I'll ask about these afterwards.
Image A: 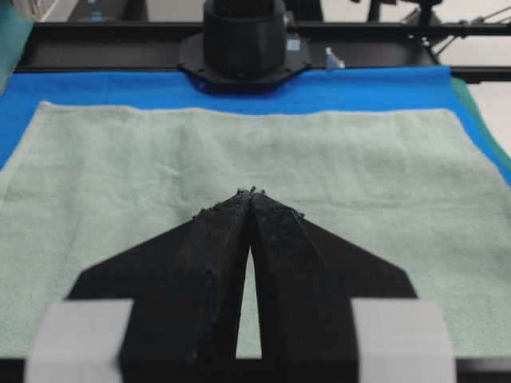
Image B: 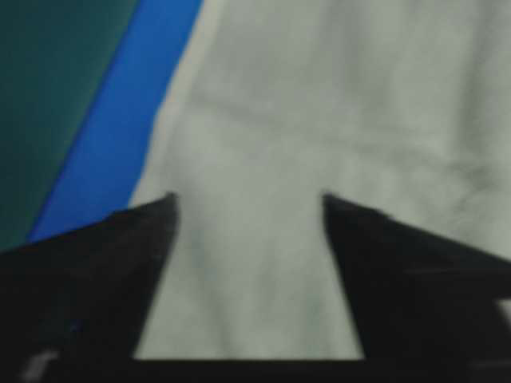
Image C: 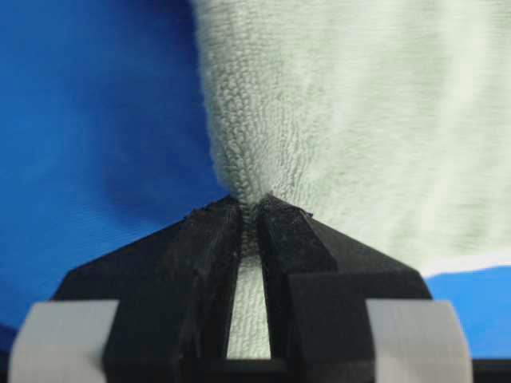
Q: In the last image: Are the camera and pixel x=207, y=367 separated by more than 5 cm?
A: Yes
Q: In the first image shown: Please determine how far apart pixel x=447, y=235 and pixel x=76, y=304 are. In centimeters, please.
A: About 41.3 cm
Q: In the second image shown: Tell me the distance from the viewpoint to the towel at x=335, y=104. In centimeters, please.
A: About 33.2 cm
